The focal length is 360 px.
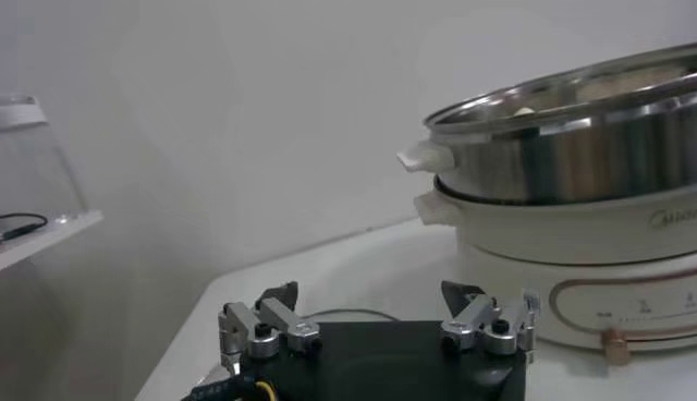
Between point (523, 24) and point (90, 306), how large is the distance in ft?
3.39

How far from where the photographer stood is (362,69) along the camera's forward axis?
0.66m

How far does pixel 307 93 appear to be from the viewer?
2.166ft

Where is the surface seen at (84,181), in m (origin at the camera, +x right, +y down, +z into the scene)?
(-0.508, -0.042, 0.672)

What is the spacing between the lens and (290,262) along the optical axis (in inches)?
27.80

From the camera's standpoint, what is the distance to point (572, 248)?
0.28 meters

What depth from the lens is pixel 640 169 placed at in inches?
9.30

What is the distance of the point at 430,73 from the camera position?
0.67m

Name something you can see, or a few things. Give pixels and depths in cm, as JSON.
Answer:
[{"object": "steamer", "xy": [567, 142], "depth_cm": 24.8}]

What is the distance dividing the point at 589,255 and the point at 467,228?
10.7 centimetres

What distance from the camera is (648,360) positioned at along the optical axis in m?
0.28

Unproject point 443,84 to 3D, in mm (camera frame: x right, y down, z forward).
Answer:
(173, -225, 673)

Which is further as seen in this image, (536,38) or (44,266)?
(44,266)

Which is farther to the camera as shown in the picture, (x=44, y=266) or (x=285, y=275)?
(x=44, y=266)

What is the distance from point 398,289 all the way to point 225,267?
40.9 cm

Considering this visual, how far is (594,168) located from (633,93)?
5.1cm

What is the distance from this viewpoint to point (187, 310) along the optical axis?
0.77 m
